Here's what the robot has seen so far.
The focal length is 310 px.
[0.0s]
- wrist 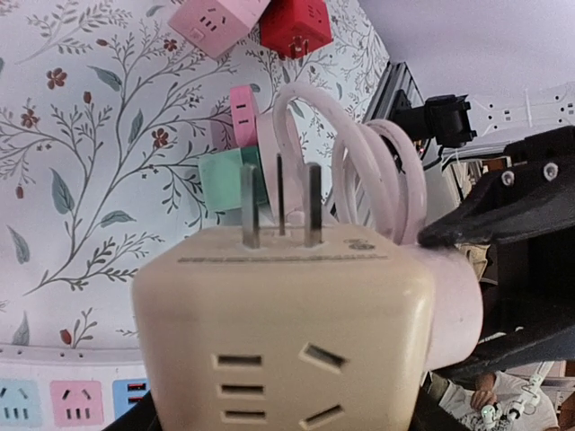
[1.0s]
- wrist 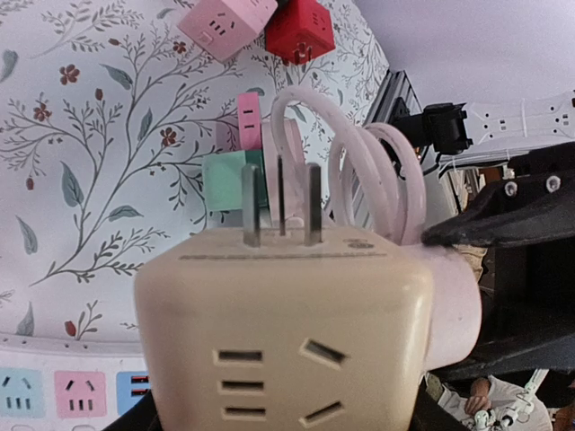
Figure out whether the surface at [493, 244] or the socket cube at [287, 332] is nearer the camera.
the socket cube at [287, 332]
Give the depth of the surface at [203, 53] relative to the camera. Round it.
approx. 26cm
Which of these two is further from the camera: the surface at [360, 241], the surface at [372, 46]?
the surface at [372, 46]
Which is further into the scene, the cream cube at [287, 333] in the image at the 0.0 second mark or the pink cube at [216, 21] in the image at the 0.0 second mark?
the pink cube
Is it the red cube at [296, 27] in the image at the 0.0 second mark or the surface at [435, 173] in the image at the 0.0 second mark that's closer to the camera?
the red cube at [296, 27] in the image at the 0.0 second mark
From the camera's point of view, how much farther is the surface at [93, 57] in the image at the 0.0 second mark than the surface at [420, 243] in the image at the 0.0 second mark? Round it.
approx. 10cm
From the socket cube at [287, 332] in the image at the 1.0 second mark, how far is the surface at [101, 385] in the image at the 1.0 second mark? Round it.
approx. 18cm
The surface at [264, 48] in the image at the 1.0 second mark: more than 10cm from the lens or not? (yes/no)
yes
